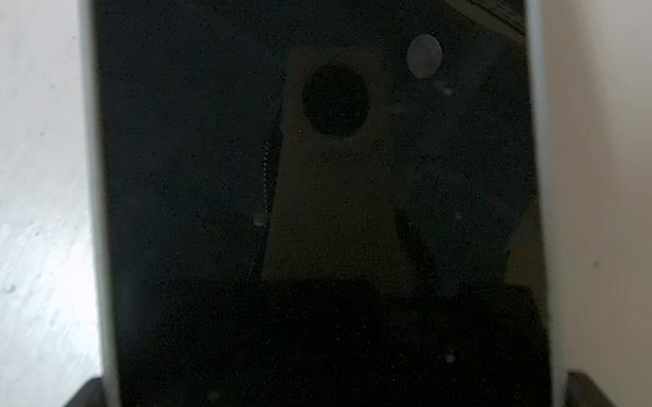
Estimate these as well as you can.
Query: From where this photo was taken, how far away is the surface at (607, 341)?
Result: 0.107 meters
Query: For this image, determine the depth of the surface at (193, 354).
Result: 0.096 meters
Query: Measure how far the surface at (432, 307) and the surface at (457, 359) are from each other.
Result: 0.008 meters
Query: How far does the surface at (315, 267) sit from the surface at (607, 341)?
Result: 0.056 meters
